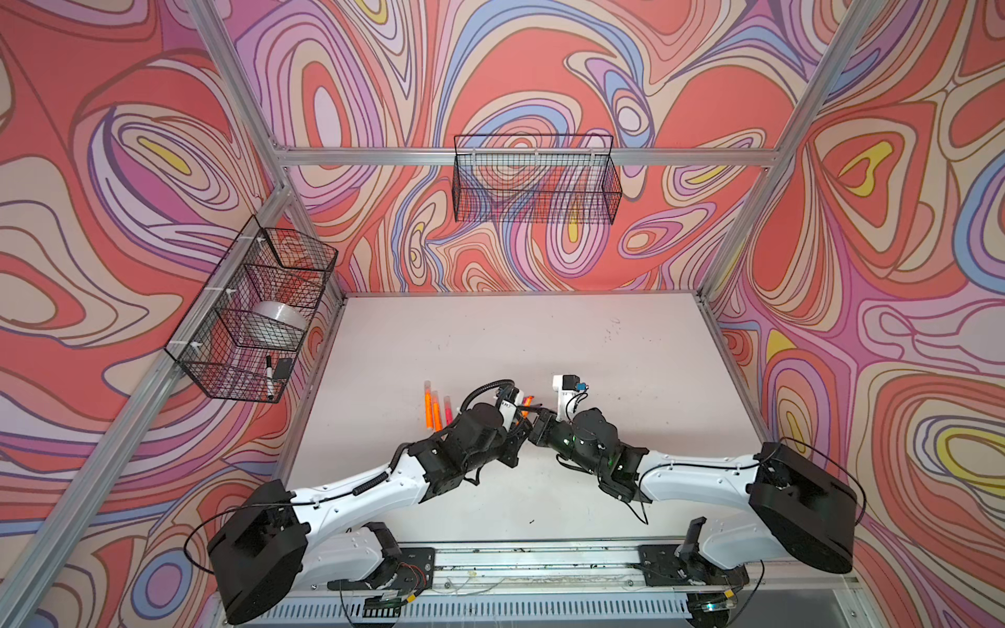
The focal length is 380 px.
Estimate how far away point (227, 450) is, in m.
0.77
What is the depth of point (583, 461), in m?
0.67
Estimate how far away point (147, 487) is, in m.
0.60
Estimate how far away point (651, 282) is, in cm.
127.2
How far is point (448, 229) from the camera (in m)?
1.11
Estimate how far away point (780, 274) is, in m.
0.93
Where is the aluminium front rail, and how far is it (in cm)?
(567, 566), 75.9 cm
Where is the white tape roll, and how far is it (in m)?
(280, 316), 0.745 m
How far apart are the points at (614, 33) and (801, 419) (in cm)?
92.9
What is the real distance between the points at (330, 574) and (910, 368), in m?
0.97
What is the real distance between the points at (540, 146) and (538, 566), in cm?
93.7
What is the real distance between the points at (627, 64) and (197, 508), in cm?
120.9
